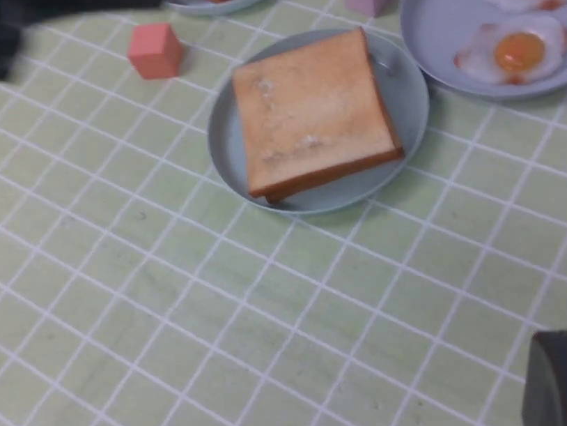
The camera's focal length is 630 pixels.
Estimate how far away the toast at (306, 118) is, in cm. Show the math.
Actual size ≈ 11.4 cm
Opposite edges: (244, 139), (380, 94)
Size in the image = √((380 - 244)² + (139 - 94)²) = 143 px
Depth = focal length × actual size / size in the image = 630 × 11.4 / 143 = 50.2 cm
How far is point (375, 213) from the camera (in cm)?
50.1
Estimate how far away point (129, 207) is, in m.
0.56
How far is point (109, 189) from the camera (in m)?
0.57
